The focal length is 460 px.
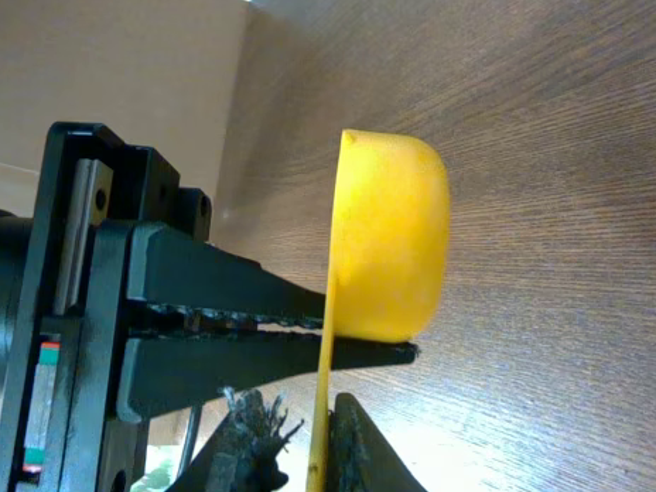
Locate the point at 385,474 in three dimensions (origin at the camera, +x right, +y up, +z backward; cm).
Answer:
(0.8, -3.0, -6.1)

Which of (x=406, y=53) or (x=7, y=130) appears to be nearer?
(x=406, y=53)

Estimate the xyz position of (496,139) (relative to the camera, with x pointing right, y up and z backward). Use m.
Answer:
(0.097, 0.062, -0.271)

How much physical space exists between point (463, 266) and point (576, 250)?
0.225 ft

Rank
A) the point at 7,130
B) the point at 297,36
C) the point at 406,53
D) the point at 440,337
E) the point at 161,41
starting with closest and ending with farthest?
the point at 440,337 < the point at 406,53 < the point at 297,36 < the point at 7,130 < the point at 161,41

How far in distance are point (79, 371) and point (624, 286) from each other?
0.20 metres

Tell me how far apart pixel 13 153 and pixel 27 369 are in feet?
2.36

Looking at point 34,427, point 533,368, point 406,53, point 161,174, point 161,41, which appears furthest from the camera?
point 161,41

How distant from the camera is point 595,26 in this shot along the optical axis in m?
0.23

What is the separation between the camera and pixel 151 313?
116mm

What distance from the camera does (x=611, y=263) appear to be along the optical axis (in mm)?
203

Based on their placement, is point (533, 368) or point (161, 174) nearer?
point (161, 174)

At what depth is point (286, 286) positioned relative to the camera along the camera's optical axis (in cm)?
12.0

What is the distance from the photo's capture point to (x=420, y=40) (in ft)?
1.17

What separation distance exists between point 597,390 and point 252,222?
47.5 centimetres

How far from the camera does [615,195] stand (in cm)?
20.6

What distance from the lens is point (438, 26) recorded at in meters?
0.34

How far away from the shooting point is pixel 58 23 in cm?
70.9

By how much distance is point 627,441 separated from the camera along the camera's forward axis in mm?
185

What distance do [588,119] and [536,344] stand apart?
0.361ft

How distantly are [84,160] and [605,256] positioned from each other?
20.7 cm

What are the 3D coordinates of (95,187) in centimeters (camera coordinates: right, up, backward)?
(-6.1, 1.5, -11.7)

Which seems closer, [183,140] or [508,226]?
[508,226]
